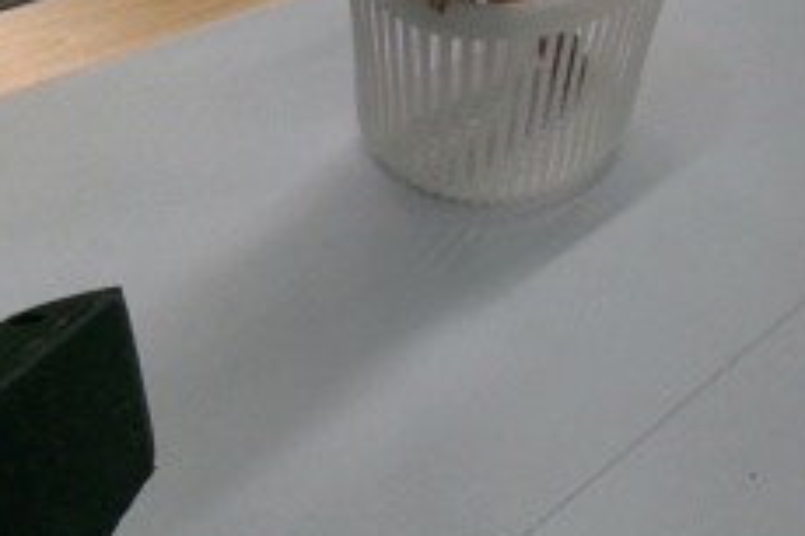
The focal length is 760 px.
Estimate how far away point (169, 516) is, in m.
0.23
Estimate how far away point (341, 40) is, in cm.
38.4
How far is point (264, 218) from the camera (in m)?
0.31
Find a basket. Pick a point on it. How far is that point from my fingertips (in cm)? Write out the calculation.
Where the fingertips would meet: at (509, 352), depth: about 10.8 cm
Basket: at (498, 82), depth: about 26.6 cm
Ahead = object depth - fingertip depth = 26.6 - 10.8 = 15.8 cm
Right of the fingertips: about 0.3 cm
Down from the fingertips: about -10.2 cm
Distance = sqrt(ahead^2 + right^2 + down^2) = sqrt(15.8^2 + 0.3^2 + (-10.2)^2) = 18.8 cm
